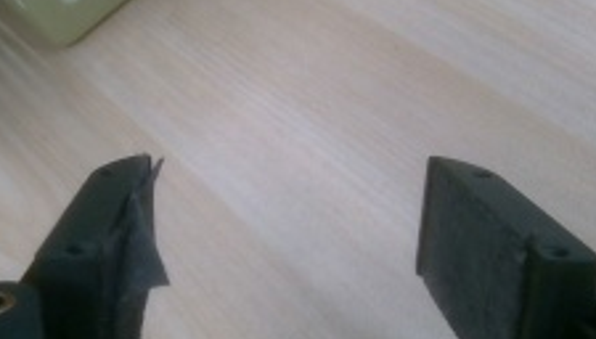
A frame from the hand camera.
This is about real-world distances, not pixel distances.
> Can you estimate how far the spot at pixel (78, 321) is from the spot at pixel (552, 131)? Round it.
15 cm
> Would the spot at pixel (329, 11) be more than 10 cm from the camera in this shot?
yes
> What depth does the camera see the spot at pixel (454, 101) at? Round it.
18 cm
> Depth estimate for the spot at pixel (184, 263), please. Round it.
16 cm
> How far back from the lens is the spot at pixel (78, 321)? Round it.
7 cm
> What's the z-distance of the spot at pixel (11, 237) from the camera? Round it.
17 cm
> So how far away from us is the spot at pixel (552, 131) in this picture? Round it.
17 cm
